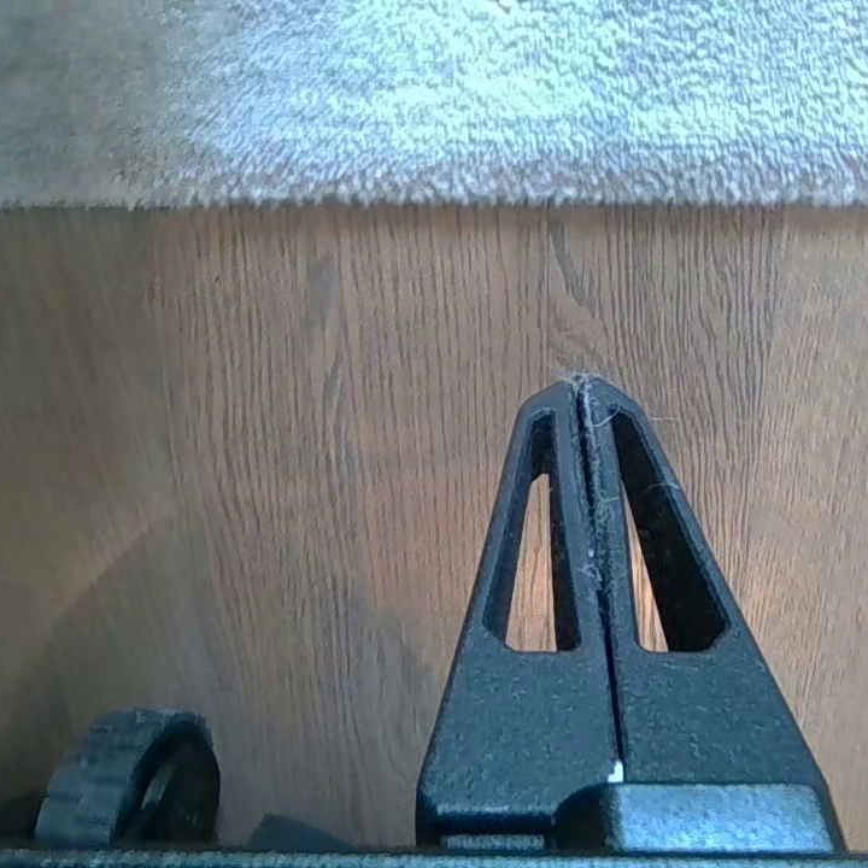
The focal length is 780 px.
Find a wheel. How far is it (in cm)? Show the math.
Location: (128, 773)
Edges: (51, 779), (220, 779)
Span in pixels = 220 - 51 = 169 px
True span: about 10.9 cm
Distance from the camera = focal length * true span / span in pixels = 780 * 10.9 / 169 = 50.3 cm
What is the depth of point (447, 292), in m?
0.433
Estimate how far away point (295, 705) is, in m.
0.566
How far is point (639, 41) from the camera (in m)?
0.366
